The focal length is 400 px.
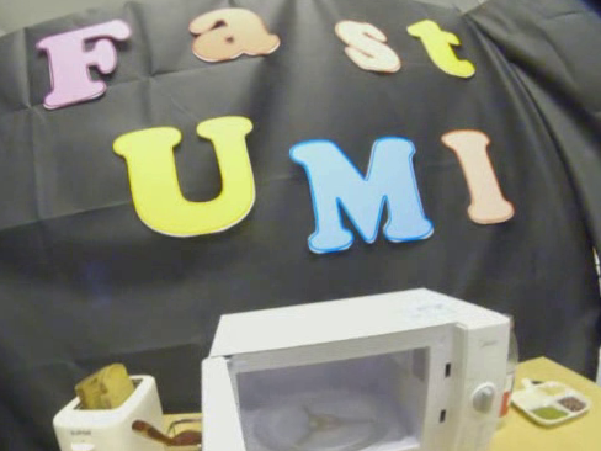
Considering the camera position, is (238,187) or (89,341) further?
(238,187)

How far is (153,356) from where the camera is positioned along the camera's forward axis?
80.7 centimetres

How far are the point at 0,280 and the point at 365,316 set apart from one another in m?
0.81

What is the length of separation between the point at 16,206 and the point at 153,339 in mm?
512

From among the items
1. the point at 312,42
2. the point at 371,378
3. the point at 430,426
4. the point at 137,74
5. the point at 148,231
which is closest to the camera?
the point at 430,426

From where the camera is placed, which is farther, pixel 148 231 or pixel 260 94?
pixel 260 94

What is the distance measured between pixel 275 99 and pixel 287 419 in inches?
35.02

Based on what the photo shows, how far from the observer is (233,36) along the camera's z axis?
1097 mm

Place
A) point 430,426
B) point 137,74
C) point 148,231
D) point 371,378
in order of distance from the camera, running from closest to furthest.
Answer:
point 430,426 < point 371,378 < point 148,231 < point 137,74

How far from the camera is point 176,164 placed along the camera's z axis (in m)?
0.95

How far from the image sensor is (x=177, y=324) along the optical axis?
84.3 cm

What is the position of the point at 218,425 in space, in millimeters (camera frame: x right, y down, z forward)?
(-56, 178, 269)

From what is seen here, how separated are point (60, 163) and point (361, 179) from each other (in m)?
0.77

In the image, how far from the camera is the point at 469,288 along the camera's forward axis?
105.8 centimetres

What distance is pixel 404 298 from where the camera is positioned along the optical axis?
75.3 centimetres

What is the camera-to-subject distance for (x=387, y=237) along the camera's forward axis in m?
1.03

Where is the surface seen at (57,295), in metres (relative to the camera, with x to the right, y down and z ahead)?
(-0.561, 0.170, 0.775)

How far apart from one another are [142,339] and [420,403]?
2.057 feet

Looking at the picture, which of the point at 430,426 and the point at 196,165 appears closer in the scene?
the point at 430,426

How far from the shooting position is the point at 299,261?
0.96 meters

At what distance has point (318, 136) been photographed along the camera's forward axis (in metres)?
1.05

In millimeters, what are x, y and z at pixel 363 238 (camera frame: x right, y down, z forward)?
(165, 31, 1018)

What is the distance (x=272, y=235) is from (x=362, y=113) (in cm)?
49.8
